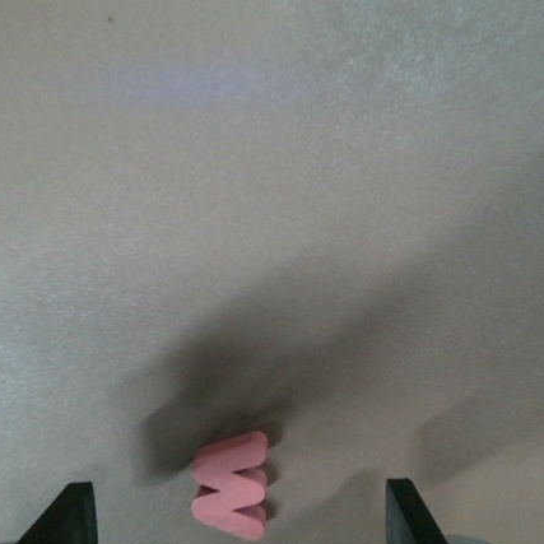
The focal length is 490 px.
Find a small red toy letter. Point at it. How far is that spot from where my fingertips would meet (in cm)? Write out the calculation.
Where the fingertips would meet: at (241, 487), depth ≈ 16.4 cm
Small red toy letter: at (229, 477), depth ≈ 15.6 cm
Ahead = object depth - fingertip depth = 15.6 - 16.4 = -0.8 cm
Right of the fingertips ≈ -0.3 cm
Down from the fingertips ≈ -0.6 cm
Straight-line distance = sqrt(ahead^2 + right^2 + down^2) = sqrt((-0.8)^2 + (-0.3)^2 + (-0.6)^2) = 1.0 cm
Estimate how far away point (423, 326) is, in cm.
15.0
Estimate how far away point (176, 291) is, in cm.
15.1
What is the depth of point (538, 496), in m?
0.162
